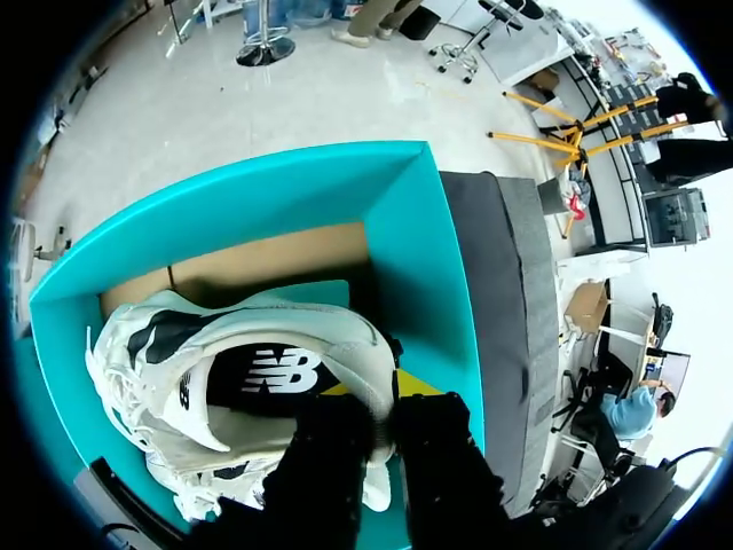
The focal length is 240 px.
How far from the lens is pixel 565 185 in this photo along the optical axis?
1052 millimetres

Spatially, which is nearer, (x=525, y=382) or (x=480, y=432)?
(x=480, y=432)

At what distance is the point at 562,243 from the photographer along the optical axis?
1481 mm

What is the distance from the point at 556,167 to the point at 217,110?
2.456 metres

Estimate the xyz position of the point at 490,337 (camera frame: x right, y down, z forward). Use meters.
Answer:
(0.141, 0.074, 0.293)

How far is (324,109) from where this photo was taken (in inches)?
37.83

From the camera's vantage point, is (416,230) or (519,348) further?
(519,348)

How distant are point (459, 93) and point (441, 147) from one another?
58.2cm

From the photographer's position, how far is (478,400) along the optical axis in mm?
120

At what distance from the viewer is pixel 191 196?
79 millimetres

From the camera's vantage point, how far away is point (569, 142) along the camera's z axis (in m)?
1.210

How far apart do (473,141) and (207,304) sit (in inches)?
60.48

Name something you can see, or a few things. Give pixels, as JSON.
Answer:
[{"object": "white shoe", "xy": [229, 378]}]

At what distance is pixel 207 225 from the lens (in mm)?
121

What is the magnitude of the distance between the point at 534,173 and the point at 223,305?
1.919 metres

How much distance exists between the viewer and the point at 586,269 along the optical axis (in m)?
1.239

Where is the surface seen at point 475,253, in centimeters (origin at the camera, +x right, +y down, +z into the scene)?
(11.4, -3.5, 28.4)

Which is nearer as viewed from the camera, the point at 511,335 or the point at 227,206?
the point at 227,206
